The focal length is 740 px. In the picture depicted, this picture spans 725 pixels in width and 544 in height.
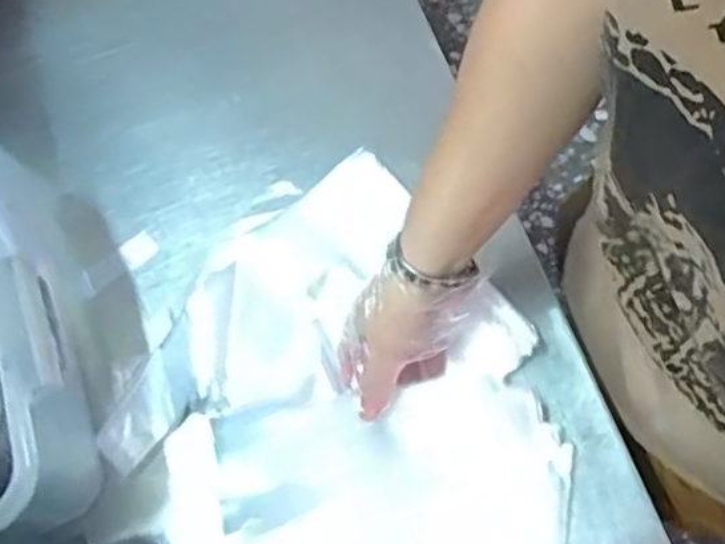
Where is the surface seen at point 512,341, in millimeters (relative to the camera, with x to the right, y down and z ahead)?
(115, 52, 561)

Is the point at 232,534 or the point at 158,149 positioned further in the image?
the point at 158,149

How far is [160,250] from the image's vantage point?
25.02 inches

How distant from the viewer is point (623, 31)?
26.0 centimetres

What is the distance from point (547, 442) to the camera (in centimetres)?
54.4

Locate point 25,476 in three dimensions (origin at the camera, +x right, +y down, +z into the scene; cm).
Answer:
(-19.2, 11.7, 46.7)

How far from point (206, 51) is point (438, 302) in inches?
16.30

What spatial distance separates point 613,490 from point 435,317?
20.3 cm

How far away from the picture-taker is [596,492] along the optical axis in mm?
547

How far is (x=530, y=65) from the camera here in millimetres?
388

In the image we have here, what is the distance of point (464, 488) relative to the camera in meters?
0.548

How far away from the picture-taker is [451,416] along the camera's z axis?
55.5cm

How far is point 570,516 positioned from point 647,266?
236 millimetres

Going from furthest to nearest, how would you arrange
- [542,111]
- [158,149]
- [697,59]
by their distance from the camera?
[158,149]
[542,111]
[697,59]

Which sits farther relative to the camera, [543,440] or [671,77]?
[543,440]

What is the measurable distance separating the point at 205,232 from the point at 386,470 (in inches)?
9.62

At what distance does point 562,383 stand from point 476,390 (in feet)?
0.234

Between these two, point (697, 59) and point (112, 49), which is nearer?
point (697, 59)

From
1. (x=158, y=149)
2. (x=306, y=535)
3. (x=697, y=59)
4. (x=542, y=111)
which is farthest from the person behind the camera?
(x=158, y=149)

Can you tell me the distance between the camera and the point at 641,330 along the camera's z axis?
41.7 centimetres

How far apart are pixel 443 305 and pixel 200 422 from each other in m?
0.222

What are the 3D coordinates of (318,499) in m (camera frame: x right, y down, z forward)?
(-0.029, 0.158, 0.544)

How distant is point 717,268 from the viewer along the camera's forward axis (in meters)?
0.257
